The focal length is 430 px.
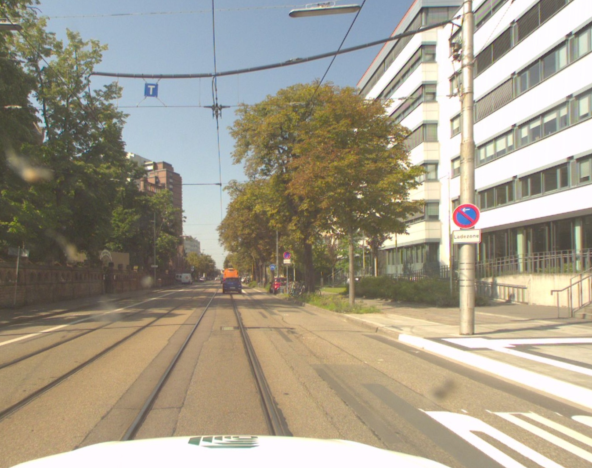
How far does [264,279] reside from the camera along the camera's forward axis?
57098mm

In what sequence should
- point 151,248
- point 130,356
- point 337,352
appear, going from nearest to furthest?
1. point 130,356
2. point 337,352
3. point 151,248

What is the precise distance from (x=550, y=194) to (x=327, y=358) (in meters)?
22.2

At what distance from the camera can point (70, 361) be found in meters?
7.10

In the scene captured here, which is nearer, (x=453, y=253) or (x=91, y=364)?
(x=91, y=364)

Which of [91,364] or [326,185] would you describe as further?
[326,185]

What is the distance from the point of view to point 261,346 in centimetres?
932

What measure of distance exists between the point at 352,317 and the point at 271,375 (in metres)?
9.67

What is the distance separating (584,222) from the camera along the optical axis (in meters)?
23.8

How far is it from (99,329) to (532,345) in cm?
1091

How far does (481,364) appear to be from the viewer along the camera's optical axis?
806 cm

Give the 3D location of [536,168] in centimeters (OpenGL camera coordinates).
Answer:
(1300, 345, -2722)

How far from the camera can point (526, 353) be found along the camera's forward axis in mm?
8477

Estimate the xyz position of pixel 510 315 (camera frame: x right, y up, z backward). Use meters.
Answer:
(7.09, -2.81, -15.93)

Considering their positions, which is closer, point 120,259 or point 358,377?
point 358,377

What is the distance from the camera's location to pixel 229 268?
54862mm

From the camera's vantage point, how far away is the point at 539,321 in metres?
14.2

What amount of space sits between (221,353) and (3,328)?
10108 mm

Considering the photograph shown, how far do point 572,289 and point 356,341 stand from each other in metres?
11.7

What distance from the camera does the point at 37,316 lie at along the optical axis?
52.7ft

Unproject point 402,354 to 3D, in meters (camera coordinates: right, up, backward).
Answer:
(2.10, -2.47, -9.11)

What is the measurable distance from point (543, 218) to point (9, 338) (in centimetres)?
2638

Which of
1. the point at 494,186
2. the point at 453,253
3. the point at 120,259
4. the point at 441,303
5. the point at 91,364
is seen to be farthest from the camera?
the point at 120,259
